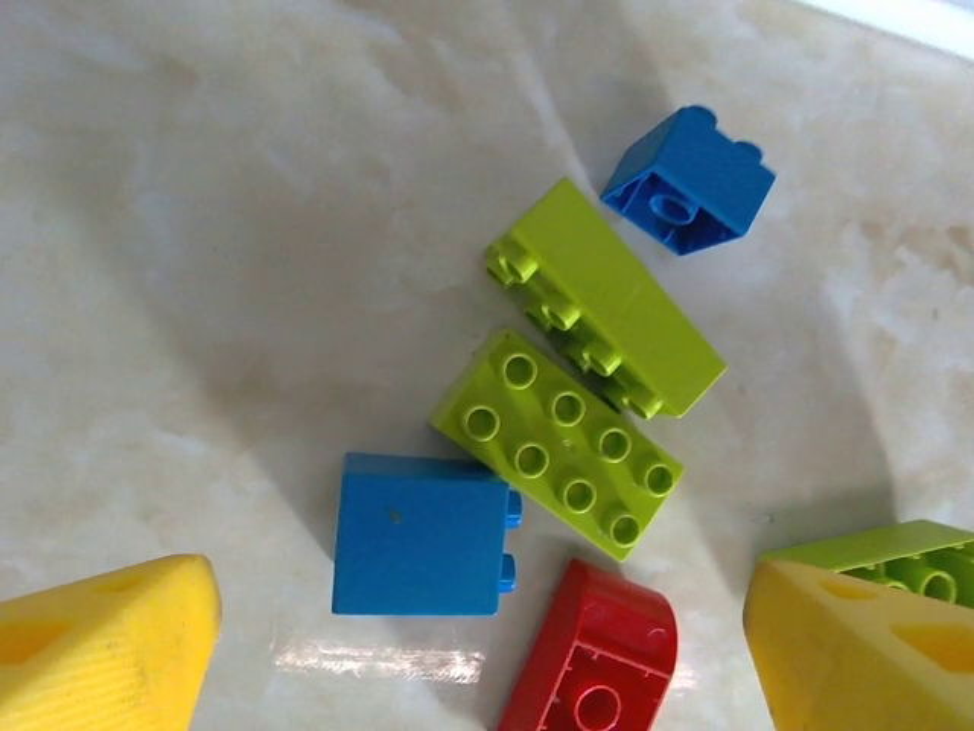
Input: On a mirror-reversed display of this view, which side of the blue lego at (688, 183) would the green brick at (515, 410) show up on, right or left?
Output: Right.
Input: If a banner gradually covered the image from the bottom up, which of the blue lego at (688, 183) or the green brick at (515, 410) would be hidden first?
Output: The green brick.
Input: In a pixel editor, which arrow, left or right, would you hold to drag a marker placed on the blue lego at (688, 183) over to the green brick at (515, 410)?
Output: Left.
Input: Which of the blue lego at (688, 183) or the green brick at (515, 410) survives longer if the picture is cropped downward from its top?
Output: The green brick.
